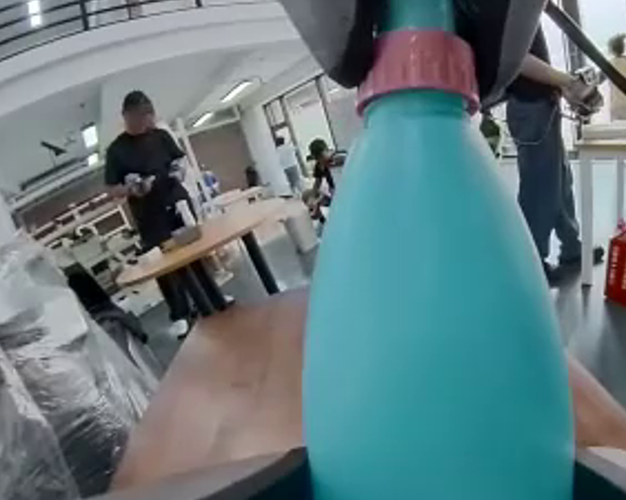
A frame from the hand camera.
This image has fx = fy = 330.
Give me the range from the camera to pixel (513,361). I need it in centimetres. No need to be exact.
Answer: 6 centimetres
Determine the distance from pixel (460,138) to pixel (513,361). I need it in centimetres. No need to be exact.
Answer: 6 centimetres
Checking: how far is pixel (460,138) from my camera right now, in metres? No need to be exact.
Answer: 0.08 metres
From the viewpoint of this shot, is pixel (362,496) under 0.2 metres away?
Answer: yes
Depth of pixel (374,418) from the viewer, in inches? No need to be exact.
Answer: 3 inches
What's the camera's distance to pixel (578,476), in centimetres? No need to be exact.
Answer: 6 centimetres
